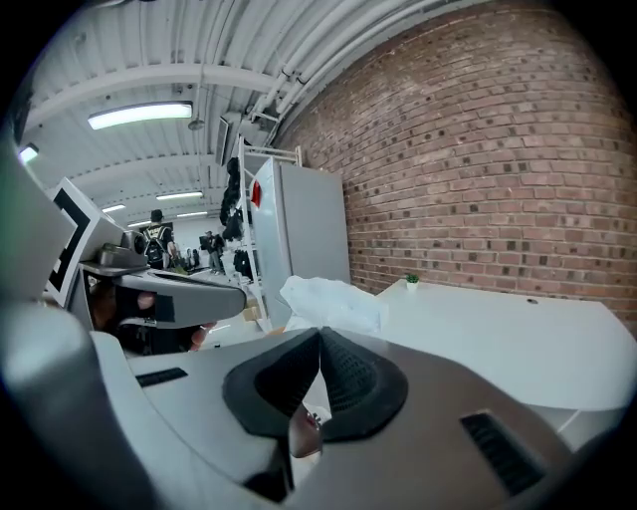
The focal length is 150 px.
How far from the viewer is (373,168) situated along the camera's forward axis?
3.051 feet

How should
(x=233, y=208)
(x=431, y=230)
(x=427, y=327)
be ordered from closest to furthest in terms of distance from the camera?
(x=427, y=327), (x=431, y=230), (x=233, y=208)

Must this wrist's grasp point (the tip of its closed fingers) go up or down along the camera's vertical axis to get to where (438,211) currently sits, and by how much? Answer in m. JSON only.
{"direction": "up", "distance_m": 0.283}

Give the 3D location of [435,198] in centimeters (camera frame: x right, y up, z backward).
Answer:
(62.8, 30.2, -67.6)

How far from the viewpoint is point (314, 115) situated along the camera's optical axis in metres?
1.264

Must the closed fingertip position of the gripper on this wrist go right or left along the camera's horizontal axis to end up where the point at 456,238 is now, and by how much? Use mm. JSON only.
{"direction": "right", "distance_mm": 719}

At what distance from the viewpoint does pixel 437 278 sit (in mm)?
732

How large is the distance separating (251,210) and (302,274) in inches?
27.42

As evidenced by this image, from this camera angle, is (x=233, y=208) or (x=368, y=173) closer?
(x=368, y=173)

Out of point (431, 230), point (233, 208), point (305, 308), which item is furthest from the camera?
point (233, 208)

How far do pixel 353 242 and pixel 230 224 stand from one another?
1301 mm

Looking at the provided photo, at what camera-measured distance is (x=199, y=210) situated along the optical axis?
4.038m

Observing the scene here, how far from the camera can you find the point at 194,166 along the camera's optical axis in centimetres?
261.2

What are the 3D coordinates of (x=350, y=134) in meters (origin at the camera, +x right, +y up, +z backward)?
(0.243, 0.943, -0.998)

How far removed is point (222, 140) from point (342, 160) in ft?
6.719

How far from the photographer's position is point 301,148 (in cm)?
153.8

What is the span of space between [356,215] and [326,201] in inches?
10.70

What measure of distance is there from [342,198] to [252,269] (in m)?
0.943

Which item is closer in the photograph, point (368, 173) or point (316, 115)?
point (368, 173)

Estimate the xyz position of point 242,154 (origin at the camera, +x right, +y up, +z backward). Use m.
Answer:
(-0.687, 0.877, -1.104)

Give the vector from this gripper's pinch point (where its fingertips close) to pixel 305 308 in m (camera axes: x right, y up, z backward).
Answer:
(-0.006, 0.006, -0.020)

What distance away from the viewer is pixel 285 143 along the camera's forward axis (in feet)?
5.911

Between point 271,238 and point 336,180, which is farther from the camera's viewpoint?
point 336,180

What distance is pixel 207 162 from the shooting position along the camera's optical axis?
2.419 m

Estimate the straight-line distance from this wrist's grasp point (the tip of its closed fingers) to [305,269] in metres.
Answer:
0.813

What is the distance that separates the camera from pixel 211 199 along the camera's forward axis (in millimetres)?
3908

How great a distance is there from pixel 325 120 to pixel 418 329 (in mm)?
1719
